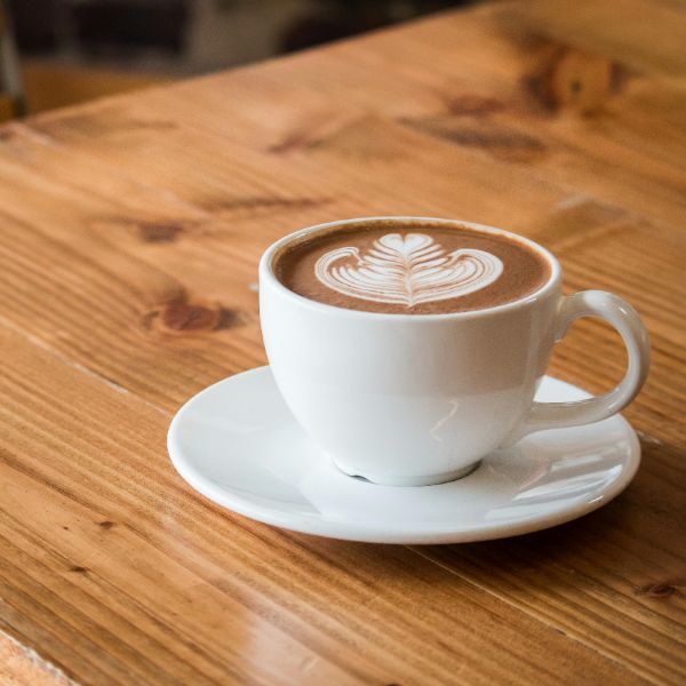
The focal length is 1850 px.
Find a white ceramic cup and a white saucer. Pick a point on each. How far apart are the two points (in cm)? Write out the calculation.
White ceramic cup: at (431, 372), depth ≈ 58.5 cm
White saucer: at (350, 508), depth ≈ 59.1 cm
Offset across the image ≈ 5.1 cm
Depth offset = 59.1 - 58.5 = 0.6 cm
Straight-line distance = √(offset across the image² + depth offset²) = √(5.1² + 0.6²) = 5.1 cm
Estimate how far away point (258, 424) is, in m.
0.647
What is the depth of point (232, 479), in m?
0.605
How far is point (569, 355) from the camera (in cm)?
72.6
